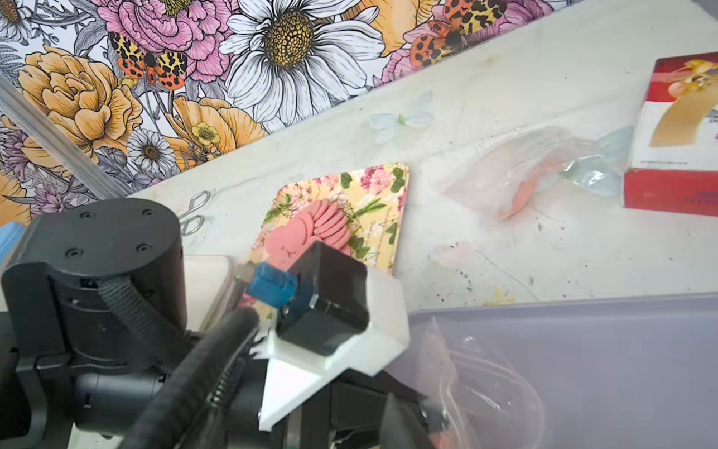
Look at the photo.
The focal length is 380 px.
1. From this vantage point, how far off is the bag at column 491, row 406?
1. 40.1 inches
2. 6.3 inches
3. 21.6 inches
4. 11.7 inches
4. 11.7 inches
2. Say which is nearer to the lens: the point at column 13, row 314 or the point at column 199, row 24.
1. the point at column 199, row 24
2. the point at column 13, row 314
2. the point at column 13, row 314
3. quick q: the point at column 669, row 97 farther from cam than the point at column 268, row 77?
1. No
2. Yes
1. No
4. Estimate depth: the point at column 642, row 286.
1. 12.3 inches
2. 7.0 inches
1. 12.3 inches
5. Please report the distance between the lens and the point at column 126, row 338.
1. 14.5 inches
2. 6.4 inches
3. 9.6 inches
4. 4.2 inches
2. 6.4 inches
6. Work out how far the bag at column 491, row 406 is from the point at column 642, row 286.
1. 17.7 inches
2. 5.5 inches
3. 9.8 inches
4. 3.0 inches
2. 5.5 inches
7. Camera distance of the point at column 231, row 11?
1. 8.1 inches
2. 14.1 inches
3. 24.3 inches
3. 24.3 inches
